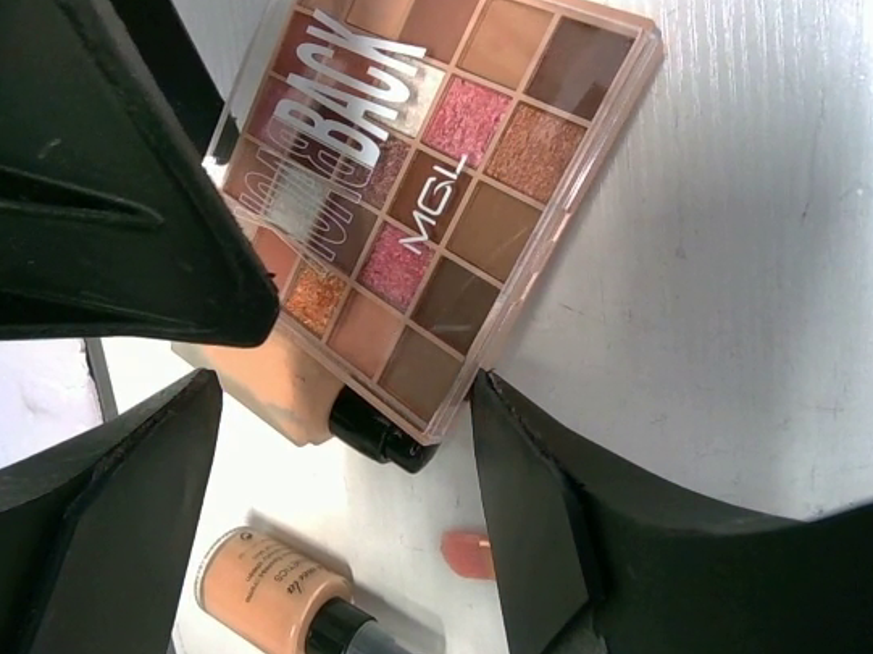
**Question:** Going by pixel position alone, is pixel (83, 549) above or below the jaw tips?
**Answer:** Below.

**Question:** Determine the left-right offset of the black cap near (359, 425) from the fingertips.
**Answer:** Right by 0.3 cm.

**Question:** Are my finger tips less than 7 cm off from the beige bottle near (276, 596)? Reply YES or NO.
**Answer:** NO.

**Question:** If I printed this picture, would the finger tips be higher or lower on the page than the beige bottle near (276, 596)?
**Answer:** Higher.

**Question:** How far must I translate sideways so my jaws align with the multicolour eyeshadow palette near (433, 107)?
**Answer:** Right by 2.1 cm.

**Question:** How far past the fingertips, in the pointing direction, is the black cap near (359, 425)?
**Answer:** Roughly 0.9 cm.

